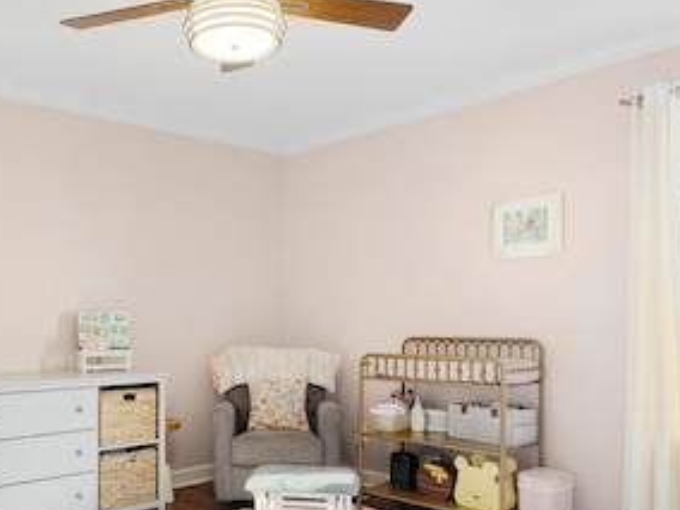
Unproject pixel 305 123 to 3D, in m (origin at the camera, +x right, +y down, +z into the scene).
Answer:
(-0.27, -0.86, 4.71)

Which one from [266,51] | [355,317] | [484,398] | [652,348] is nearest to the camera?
[266,51]

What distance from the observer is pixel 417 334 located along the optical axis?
4.34 metres

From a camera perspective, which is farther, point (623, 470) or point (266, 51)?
point (623, 470)

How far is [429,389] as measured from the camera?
423 centimetres

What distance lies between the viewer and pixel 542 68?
388 cm

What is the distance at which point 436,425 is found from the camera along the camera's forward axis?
3.97 metres

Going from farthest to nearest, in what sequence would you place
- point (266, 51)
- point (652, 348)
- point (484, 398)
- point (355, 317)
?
point (355, 317) → point (484, 398) → point (652, 348) → point (266, 51)

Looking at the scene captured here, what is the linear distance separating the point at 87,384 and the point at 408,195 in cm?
230

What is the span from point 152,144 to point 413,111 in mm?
1665

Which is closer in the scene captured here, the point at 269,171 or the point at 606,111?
the point at 606,111

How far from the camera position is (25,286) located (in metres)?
3.68

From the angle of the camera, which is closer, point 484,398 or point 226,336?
point 484,398

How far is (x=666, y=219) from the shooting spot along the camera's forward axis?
3.38m

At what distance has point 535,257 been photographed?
3892 mm

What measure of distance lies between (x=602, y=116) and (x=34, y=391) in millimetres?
3149

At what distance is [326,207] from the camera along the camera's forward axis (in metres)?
4.97

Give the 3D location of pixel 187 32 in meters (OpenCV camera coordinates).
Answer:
(-0.50, -0.70, 2.21)

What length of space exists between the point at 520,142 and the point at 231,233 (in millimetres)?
2001

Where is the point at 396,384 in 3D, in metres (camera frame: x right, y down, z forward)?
(0.33, 0.84, 4.39)

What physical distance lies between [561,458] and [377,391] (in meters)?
1.23

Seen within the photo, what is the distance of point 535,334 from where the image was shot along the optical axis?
3874mm

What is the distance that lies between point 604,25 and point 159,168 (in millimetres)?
2608
